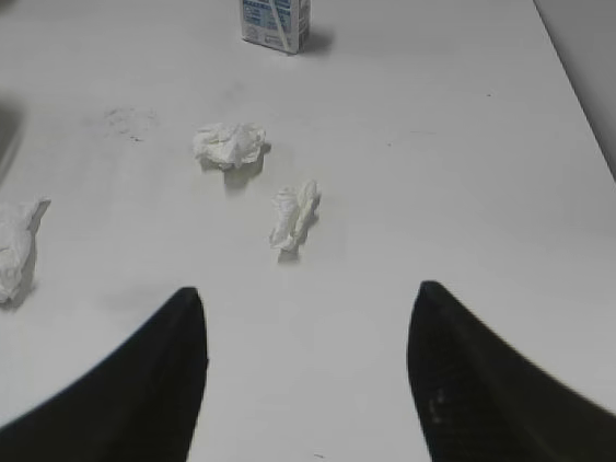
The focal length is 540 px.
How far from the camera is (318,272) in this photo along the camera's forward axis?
1.277ft

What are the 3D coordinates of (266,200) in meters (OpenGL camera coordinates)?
(-0.033, 0.024, -0.428)

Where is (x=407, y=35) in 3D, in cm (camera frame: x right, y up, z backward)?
(10.6, 20.8, -56.6)

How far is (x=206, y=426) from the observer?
0.323 meters

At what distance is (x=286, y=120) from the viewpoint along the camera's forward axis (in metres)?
0.484

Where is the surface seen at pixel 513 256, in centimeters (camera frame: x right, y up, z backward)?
(15.3, -1.9, -39.9)

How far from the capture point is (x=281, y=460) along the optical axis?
1.025 ft

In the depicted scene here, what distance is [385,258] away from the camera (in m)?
0.396

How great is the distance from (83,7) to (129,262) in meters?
0.351

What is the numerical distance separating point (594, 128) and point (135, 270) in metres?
0.441

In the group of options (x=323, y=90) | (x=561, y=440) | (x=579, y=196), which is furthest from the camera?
(x=323, y=90)

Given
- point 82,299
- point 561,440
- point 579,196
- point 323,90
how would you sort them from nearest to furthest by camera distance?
point 561,440 < point 82,299 < point 579,196 < point 323,90

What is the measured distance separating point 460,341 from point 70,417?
6.1 cm

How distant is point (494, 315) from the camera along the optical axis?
37.0cm

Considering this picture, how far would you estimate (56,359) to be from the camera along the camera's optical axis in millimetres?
347

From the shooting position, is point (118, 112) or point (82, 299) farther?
point (118, 112)

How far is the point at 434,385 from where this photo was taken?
4.07 inches

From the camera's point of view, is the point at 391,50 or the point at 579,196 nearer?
the point at 579,196

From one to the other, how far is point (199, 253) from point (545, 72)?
15.14 inches

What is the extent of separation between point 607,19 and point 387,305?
36.2 centimetres

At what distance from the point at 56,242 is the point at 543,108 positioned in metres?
0.434

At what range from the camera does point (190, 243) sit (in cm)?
40.2

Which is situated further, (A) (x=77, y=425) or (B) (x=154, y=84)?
(B) (x=154, y=84)
